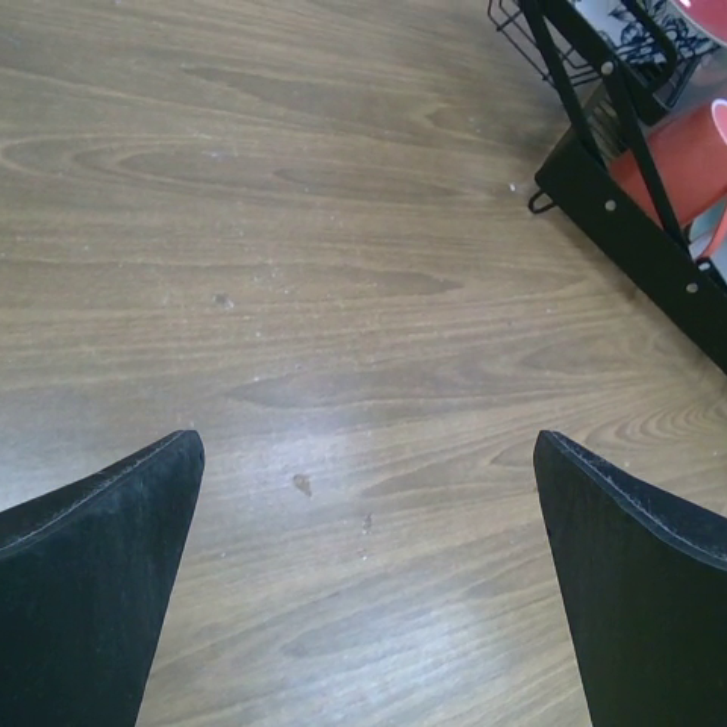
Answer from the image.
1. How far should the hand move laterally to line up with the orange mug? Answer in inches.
right by 9.5
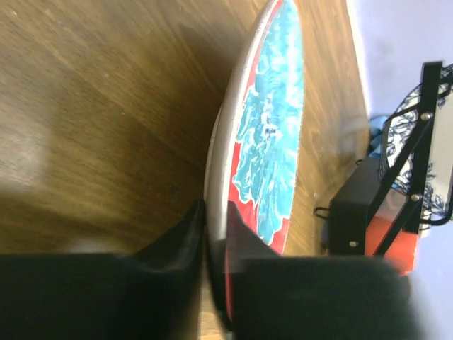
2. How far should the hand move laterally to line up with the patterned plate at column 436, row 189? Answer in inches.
right by 11.7
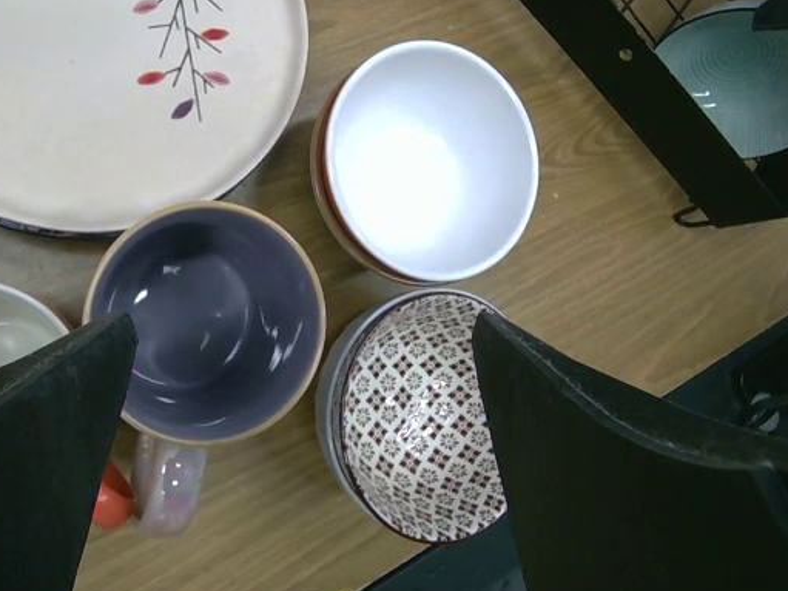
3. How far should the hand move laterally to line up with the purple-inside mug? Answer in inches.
left by 2.0
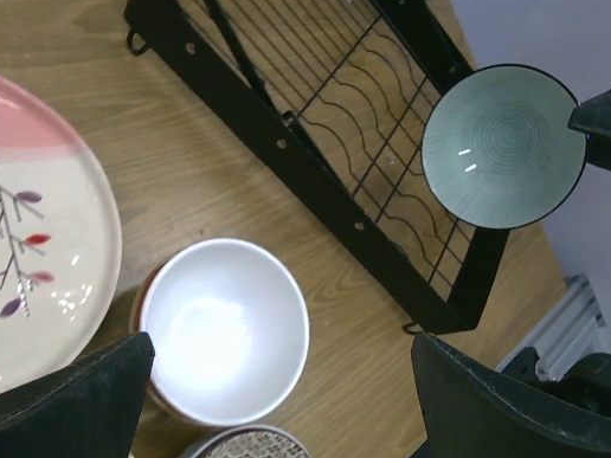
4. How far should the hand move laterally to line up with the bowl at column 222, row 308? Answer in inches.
left by 1.9
